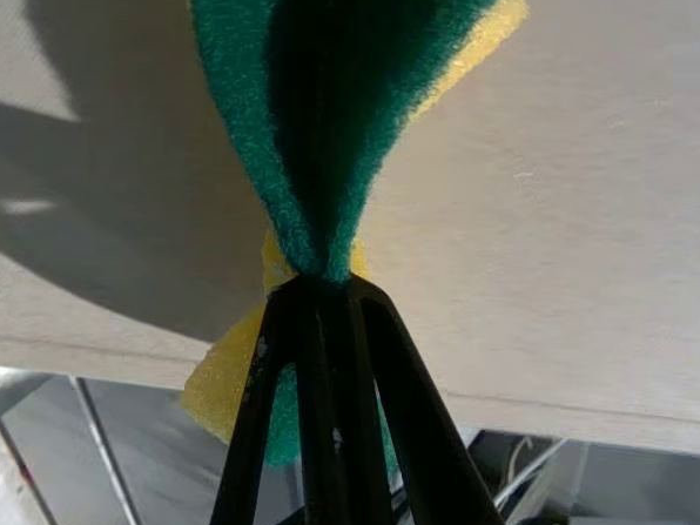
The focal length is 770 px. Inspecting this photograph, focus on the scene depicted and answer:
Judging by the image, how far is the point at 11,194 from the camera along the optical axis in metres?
0.174

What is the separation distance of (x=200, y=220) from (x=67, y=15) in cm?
5.0

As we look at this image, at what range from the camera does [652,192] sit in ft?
0.511

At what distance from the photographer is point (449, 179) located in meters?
0.159

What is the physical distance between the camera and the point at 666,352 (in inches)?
6.83

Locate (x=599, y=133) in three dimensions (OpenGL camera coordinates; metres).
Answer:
(0.045, 0.024, -0.151)

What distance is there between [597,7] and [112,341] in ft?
0.435

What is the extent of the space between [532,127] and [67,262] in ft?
0.361

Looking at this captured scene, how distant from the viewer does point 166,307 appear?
0.185m

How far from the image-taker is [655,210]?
158 millimetres

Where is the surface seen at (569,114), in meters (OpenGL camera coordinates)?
(0.040, 0.027, -0.150)

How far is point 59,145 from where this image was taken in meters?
0.166

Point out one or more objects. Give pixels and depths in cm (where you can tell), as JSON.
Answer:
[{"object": "board", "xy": [682, 194], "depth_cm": 15.5}, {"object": "sponge", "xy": [331, 79]}]

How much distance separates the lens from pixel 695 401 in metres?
0.179

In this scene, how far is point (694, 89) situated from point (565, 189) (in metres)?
0.027
